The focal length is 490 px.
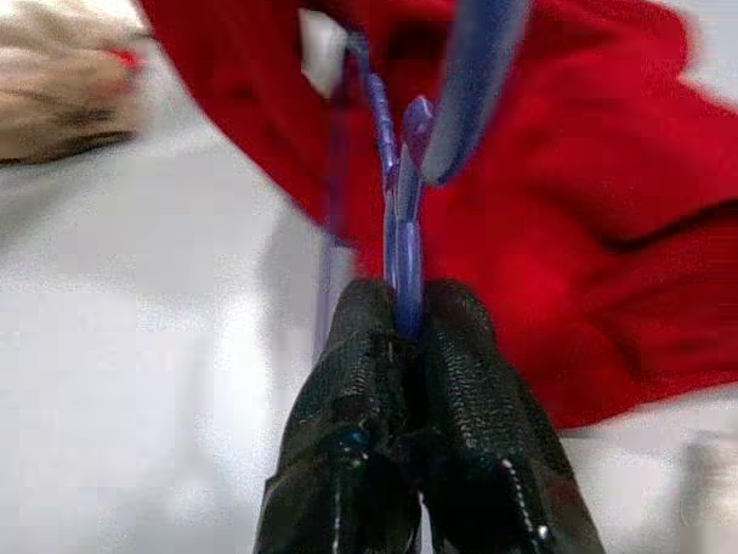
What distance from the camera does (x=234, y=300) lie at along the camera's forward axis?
23.1 centimetres

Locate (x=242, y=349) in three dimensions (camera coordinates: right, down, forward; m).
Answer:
(-0.055, 0.031, 0.212)

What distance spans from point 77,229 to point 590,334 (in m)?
0.283

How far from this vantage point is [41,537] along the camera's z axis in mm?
169

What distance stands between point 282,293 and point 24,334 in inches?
5.03

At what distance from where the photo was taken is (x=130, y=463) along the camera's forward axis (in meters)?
0.182

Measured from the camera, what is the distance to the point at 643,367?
0.173 m

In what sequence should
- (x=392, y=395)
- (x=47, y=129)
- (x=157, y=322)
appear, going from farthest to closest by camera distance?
(x=47, y=129)
(x=157, y=322)
(x=392, y=395)

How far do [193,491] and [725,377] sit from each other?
18.8 centimetres

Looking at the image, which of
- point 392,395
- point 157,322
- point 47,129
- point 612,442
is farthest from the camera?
point 47,129

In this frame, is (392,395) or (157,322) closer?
(392,395)

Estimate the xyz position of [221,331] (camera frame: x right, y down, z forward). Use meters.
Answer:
(-0.066, 0.024, 0.220)

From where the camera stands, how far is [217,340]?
0.711 ft

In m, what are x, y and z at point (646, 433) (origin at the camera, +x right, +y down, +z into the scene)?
(0.091, 0.051, 0.161)

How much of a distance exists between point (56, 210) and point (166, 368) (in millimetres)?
168

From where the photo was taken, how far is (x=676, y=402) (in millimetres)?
166

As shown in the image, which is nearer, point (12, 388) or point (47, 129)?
point (12, 388)

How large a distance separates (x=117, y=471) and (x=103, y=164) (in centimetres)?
23.4

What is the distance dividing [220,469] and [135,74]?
1.227 ft

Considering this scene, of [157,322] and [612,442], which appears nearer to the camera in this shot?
[612,442]

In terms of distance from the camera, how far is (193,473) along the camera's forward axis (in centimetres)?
17.6

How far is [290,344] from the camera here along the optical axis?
20.9 centimetres

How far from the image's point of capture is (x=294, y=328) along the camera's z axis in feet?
0.705
